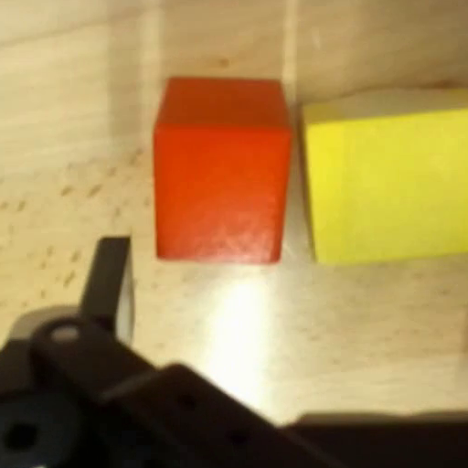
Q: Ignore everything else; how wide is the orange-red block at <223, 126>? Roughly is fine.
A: 3 cm
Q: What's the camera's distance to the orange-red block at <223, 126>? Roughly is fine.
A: 13 cm
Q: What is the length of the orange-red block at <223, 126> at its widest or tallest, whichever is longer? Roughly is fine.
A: 4 cm
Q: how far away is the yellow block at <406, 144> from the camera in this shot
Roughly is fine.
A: 13 cm
